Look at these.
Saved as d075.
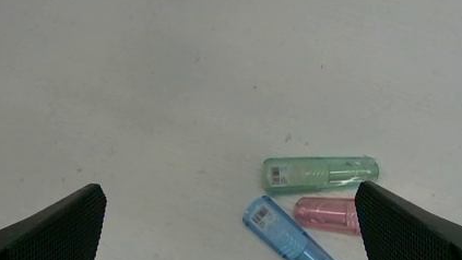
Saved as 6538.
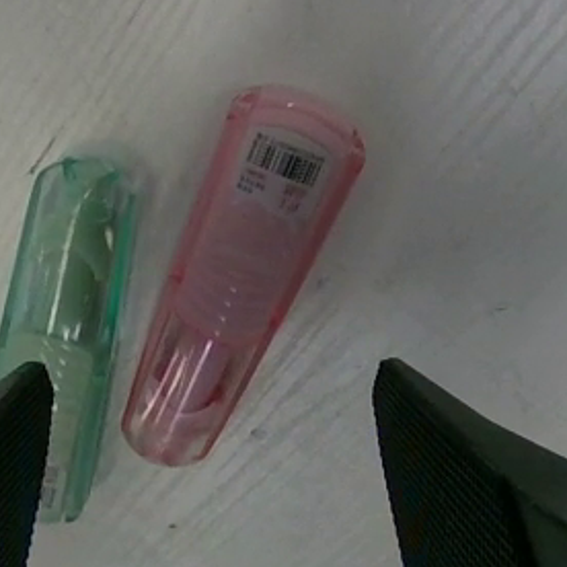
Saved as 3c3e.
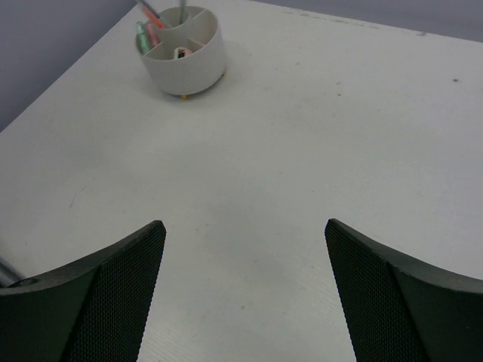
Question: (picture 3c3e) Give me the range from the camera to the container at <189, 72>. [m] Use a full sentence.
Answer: The distance between the camera and the container at <189, 72> comes out to 0.487 m.

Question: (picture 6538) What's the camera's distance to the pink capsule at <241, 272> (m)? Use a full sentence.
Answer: The camera is separated from the pink capsule at <241, 272> by 0.153 m.

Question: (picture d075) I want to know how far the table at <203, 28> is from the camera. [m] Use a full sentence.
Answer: The camera is separated from the table at <203, 28> by 0.368 m.

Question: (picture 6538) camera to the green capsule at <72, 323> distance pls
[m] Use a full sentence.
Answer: The range from the camera to the green capsule at <72, 323> is 0.163 m.

